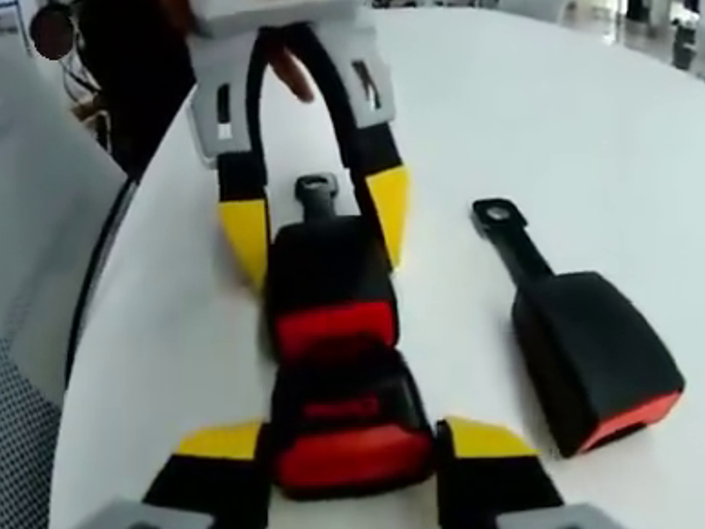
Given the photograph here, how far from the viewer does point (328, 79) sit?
0.17 meters

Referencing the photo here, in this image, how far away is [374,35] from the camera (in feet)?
0.52

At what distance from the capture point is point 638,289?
6.63 inches

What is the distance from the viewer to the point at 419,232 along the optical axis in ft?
0.70

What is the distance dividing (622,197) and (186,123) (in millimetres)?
446

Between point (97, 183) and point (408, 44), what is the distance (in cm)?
61.5

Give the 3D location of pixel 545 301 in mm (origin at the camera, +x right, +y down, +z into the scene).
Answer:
(76, 15, 137)

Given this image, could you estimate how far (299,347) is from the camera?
13.7cm

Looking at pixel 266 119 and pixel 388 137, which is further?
pixel 266 119

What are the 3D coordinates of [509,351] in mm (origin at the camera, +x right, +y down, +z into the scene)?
(67, 37, 152)

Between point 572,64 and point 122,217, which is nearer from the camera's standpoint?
point 122,217

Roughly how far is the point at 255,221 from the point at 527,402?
135mm

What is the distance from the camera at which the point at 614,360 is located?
10.8 centimetres

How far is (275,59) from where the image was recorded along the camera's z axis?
186 millimetres

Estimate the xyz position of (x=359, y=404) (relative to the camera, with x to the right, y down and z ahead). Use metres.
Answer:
(0.002, 0.042, 0.110)

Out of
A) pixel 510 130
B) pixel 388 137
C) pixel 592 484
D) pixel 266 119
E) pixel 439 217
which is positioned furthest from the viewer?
pixel 266 119

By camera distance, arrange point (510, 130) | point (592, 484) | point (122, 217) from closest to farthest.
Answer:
point (592, 484)
point (122, 217)
point (510, 130)

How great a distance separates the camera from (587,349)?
0.11m

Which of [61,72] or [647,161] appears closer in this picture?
[647,161]

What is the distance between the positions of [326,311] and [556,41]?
0.95 meters

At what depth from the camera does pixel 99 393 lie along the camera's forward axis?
0.14 meters

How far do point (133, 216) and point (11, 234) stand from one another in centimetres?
10.1

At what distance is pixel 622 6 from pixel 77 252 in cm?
631.5
